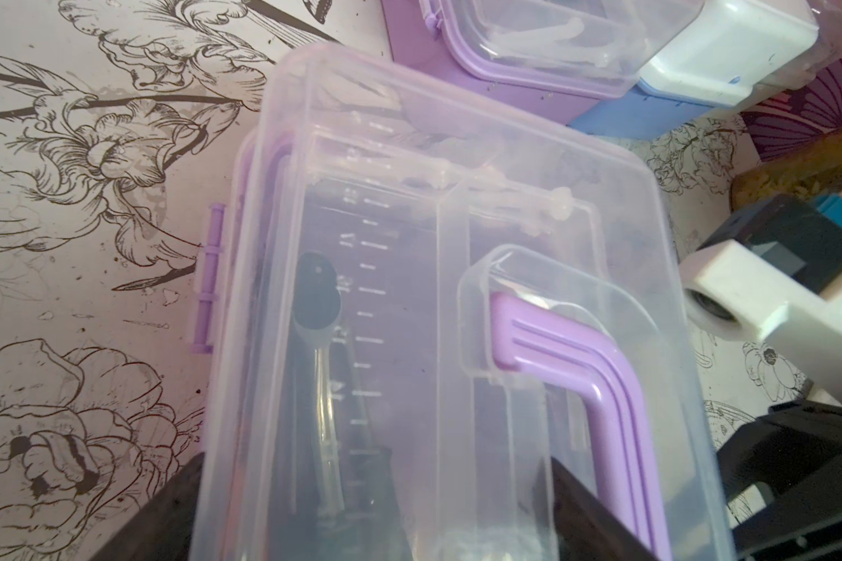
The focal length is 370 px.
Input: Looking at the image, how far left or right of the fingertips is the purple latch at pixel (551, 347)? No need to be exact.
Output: 5cm right
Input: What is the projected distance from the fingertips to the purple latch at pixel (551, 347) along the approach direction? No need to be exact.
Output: 2cm
